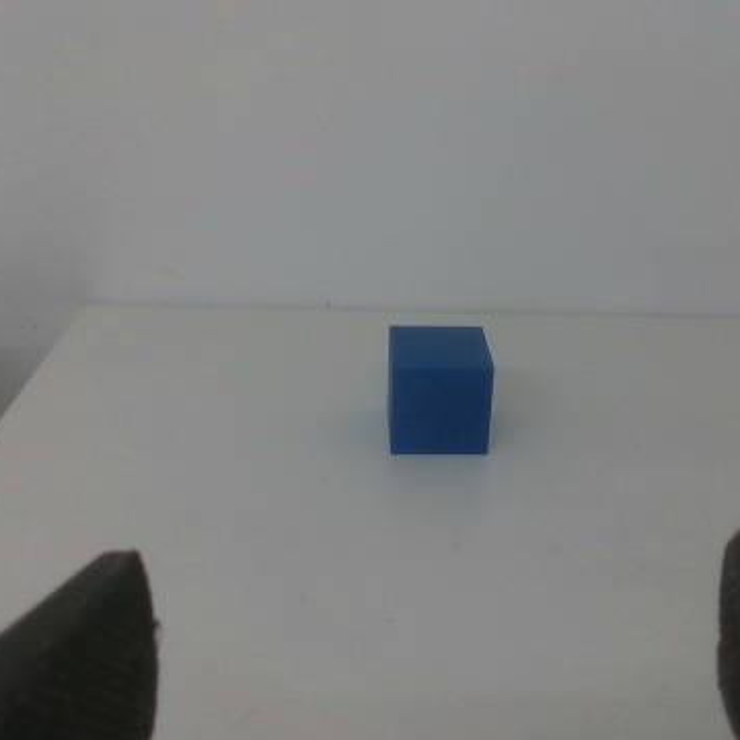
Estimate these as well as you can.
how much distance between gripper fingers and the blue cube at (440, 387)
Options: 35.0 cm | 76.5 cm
35.0 cm
